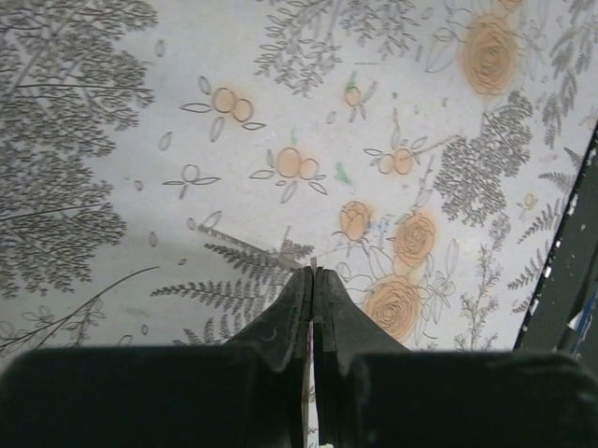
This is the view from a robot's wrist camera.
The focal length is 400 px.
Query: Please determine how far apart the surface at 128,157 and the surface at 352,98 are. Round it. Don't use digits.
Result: Ten centimetres.
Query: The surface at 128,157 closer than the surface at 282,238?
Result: Yes.
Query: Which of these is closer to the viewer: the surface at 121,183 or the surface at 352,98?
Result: The surface at 121,183.
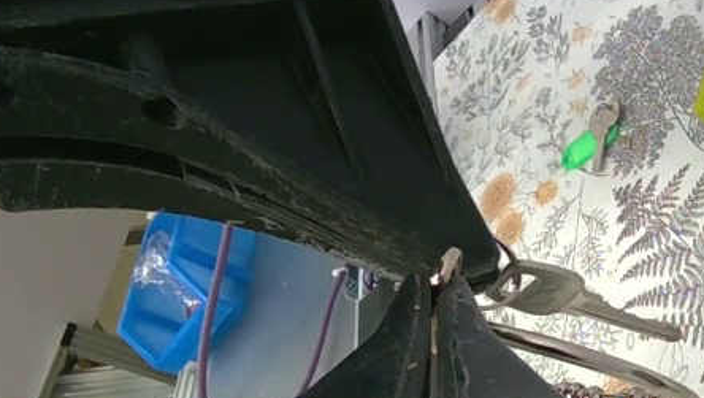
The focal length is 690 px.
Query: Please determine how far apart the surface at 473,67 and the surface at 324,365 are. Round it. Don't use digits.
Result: Thirty-one centimetres.
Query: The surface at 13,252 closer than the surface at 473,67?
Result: No.
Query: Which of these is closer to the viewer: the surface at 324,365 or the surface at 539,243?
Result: The surface at 539,243.
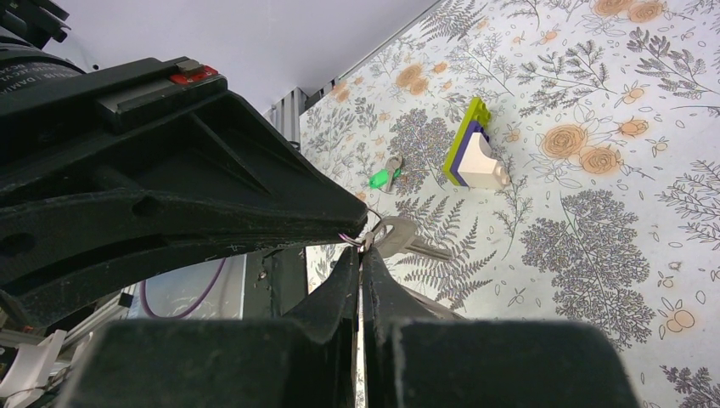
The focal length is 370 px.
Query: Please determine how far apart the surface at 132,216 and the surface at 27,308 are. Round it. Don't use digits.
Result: Four centimetres.
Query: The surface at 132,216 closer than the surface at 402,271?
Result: Yes.
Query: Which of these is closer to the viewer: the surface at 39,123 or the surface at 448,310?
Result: The surface at 39,123.
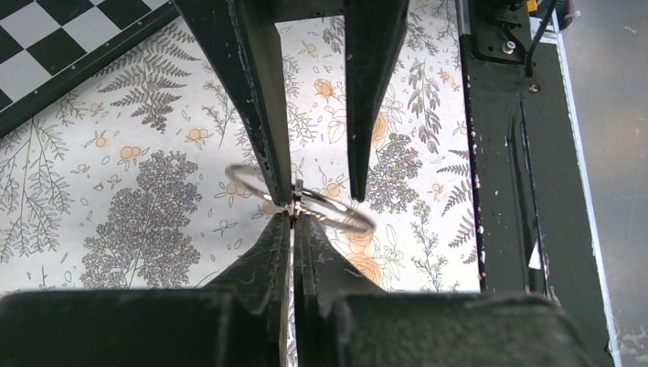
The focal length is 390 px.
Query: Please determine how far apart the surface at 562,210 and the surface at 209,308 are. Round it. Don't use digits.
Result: Forty-five centimetres.
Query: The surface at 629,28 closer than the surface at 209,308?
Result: No.
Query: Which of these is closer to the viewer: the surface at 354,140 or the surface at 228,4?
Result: The surface at 228,4.
